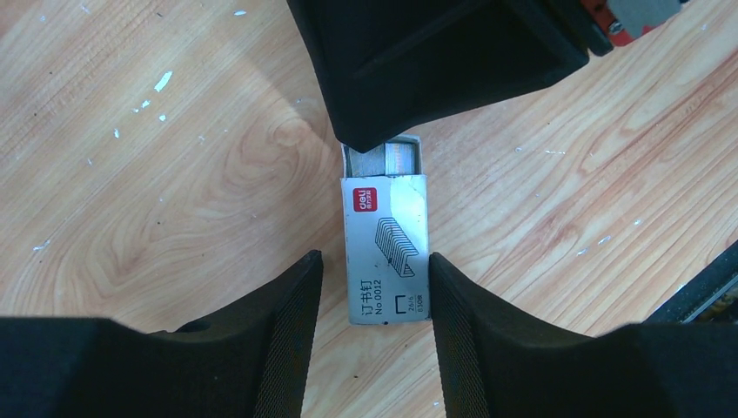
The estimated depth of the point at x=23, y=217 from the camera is 14 centimeters.
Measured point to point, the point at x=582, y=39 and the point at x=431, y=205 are 9 centimeters apart.
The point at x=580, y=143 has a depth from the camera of 16 centimeters.
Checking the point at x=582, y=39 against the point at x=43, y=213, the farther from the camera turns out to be the point at x=43, y=213.
